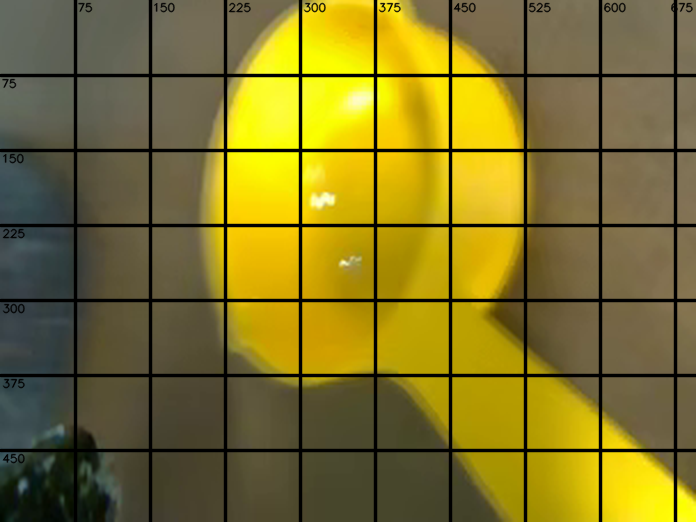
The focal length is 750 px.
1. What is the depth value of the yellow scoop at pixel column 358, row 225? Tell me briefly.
Around 15.8 centimeters.
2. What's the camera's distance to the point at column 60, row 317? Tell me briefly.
The camera is 23.0 centimeters from the point at column 60, row 317.
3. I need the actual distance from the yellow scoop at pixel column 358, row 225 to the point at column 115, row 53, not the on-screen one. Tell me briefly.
9.8 centimeters or so.
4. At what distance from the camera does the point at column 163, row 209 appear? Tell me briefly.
Roughly 20.4 centimeters.
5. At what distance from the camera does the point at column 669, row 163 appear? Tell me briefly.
It's about 11.9 centimeters away.
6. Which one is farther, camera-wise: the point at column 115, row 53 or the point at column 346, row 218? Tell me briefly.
I'd go with the point at column 115, row 53.
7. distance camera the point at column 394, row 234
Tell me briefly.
Approximately 15.2 centimeters.
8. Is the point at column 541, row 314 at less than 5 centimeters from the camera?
no
